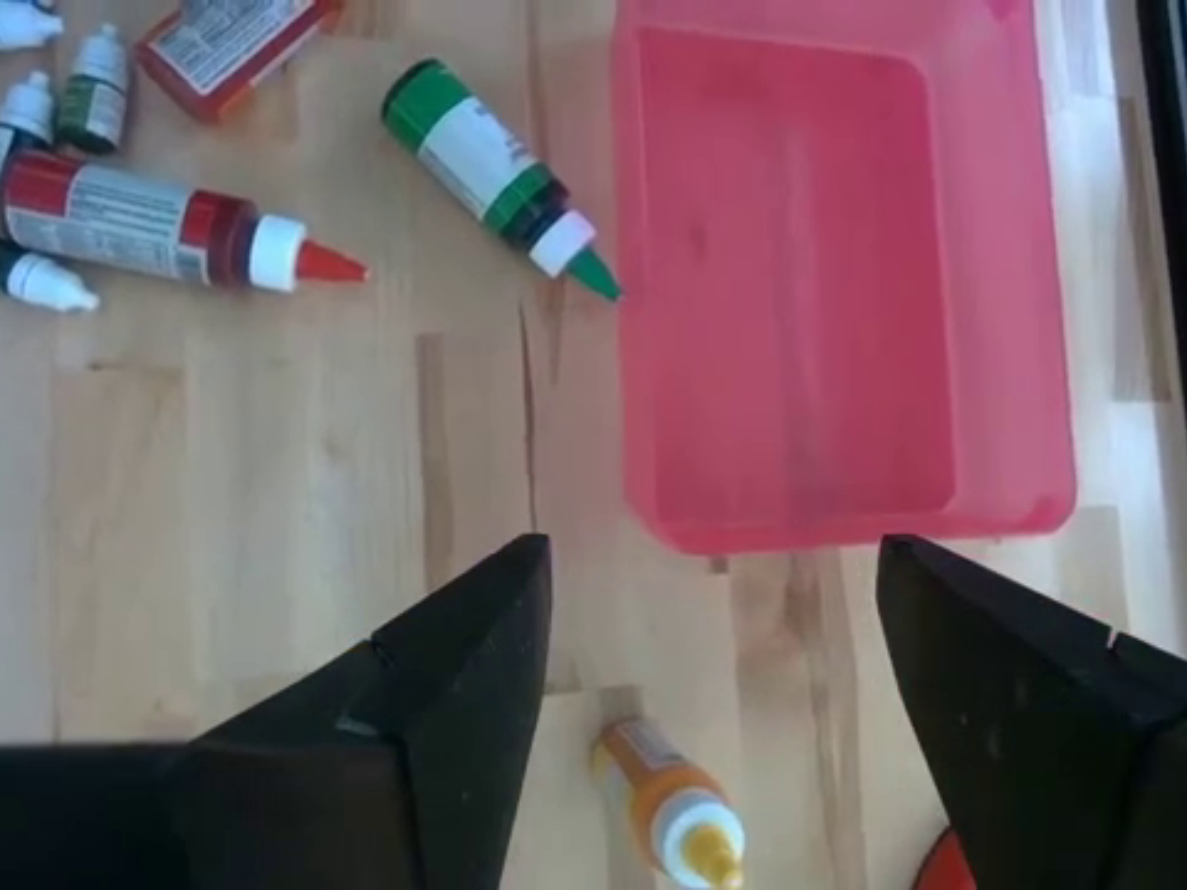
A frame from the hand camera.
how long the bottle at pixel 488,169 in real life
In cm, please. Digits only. 12.0
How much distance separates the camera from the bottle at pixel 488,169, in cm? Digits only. 31.8
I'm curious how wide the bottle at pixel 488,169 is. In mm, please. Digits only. 32
